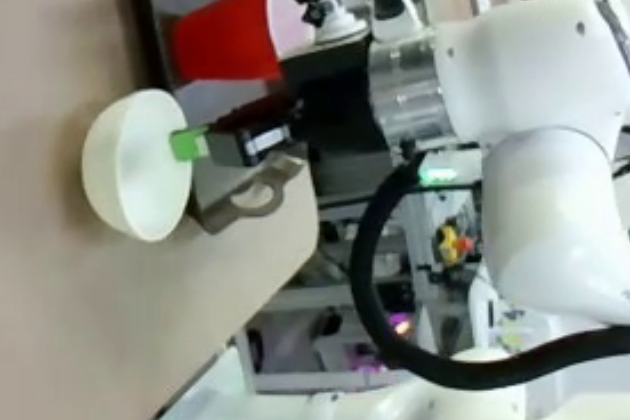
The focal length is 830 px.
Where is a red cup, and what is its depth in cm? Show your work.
Position in the image: (217, 42)
Edges: (217, 0), (228, 79)
Size in the image = sqrt((228 - 217)**2 + (79 - 0)**2) = 80 px
Physical size ~ 7.2 cm
Distance = focal length * physical size / size in the image = 830 * 7.2 / 80 = 74.7 cm
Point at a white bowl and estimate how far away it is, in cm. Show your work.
Position in the image: (135, 183)
Edges: (138, 92), (138, 238)
Size in the image = 238 - 92 = 146 px
Physical size ~ 10.8 cm
Distance = focal length * physical size / size in the image = 830 * 10.8 / 146 = 61.4 cm
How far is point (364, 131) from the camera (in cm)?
58.3
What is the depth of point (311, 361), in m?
3.136
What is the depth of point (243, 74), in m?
0.734
